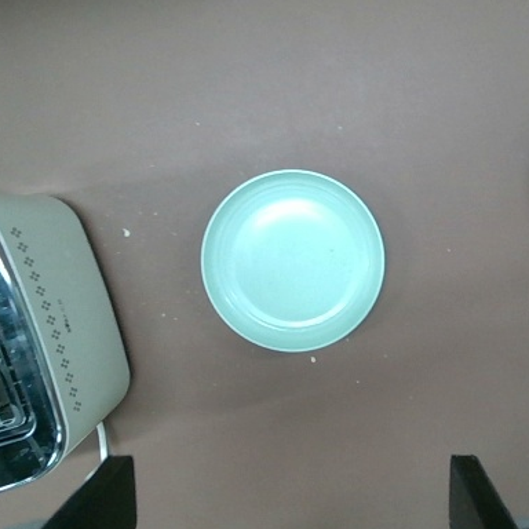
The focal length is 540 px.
- For alignment with the mint-green plate at (292, 259), what lateral step should the arm take, in inches? Leave out the unit. Use signs: + is right.
= -1.2
- How long is a straight line from the fingertips to the toaster at (76, 328), in inches? Leave out the unit.
= 15.9
- How far in front of the tool tip does the mint-green plate at (292, 259) sit along the gripper's pointing direction, ignoring sideways offset, in inches? Leave out the unit.
= 17.2
